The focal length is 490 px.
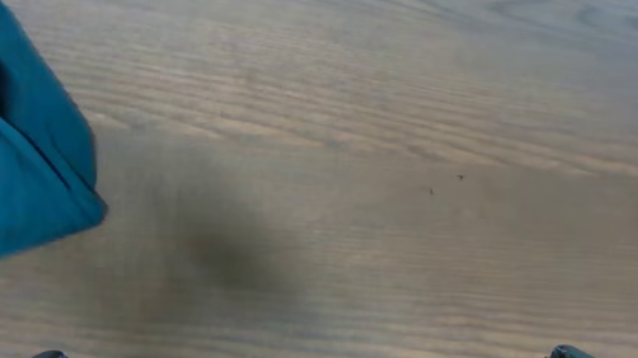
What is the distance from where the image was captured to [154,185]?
0.366m

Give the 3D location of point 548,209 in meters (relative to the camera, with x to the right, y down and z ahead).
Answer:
(0.213, 0.028, 0.459)

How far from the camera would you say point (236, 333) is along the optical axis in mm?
323

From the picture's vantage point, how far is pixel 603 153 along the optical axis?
524mm

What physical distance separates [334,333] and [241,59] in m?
0.263

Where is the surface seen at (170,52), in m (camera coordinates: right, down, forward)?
(-0.134, -0.113, 0.441)

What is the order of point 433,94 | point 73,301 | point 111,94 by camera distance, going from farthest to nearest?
point 433,94
point 111,94
point 73,301

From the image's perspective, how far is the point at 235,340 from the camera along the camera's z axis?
1.051 feet

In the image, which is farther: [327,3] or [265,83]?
[327,3]

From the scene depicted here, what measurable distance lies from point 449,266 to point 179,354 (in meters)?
0.219

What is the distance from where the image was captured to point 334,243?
0.380m

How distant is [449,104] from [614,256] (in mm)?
208

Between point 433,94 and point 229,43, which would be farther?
point 433,94

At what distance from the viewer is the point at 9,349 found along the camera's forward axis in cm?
28.2

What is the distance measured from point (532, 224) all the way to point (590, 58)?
289mm

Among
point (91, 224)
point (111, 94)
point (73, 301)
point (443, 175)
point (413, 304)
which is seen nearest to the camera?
point (73, 301)

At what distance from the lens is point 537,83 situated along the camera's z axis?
55.7 centimetres

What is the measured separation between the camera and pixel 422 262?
392 millimetres

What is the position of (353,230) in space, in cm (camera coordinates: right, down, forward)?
(2.7, 4.1, 39.1)

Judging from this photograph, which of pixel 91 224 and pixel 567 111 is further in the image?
pixel 567 111

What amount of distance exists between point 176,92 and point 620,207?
437mm

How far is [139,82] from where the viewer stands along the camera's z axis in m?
0.415

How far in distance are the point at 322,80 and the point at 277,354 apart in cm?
25.9
